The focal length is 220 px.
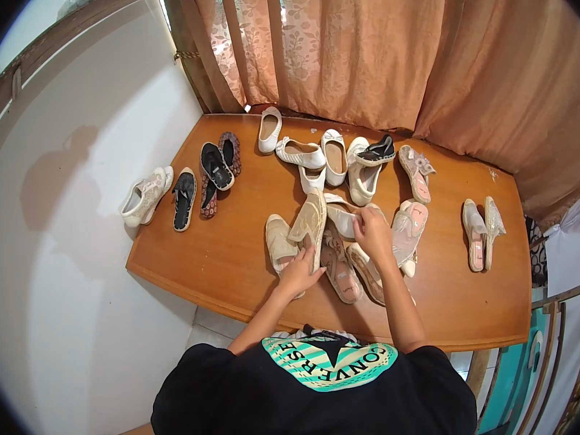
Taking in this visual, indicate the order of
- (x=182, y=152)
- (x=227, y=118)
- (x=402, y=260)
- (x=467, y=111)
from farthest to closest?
(x=227, y=118) > (x=182, y=152) > (x=467, y=111) > (x=402, y=260)

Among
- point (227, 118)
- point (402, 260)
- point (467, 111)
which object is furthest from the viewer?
point (227, 118)

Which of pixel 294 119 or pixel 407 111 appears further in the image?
pixel 294 119

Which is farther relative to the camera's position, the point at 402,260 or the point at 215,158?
the point at 215,158

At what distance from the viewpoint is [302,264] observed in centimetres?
47.6

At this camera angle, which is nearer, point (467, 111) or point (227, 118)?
point (467, 111)

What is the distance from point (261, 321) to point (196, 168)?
631 millimetres

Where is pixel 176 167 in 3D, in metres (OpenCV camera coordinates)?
(-0.460, -0.199, 0.802)

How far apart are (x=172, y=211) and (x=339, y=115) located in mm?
723

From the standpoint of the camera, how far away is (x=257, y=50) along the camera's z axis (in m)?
0.625

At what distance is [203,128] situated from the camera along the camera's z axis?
35.63 inches

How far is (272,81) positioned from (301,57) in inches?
9.43

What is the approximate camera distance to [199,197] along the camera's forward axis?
0.730 metres

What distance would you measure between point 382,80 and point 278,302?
0.658m

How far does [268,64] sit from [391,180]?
63.1 centimetres

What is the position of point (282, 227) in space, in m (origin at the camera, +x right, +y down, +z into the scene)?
(-0.020, 0.027, 0.616)

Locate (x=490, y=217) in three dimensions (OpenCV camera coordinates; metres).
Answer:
(0.659, 0.004, 0.515)

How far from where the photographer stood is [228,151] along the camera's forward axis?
2.530 feet

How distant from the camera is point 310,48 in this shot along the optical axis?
53.8cm

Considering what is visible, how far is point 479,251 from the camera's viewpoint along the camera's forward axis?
520mm

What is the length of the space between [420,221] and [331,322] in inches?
14.09

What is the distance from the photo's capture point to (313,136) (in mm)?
794

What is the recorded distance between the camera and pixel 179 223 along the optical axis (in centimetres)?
67.7
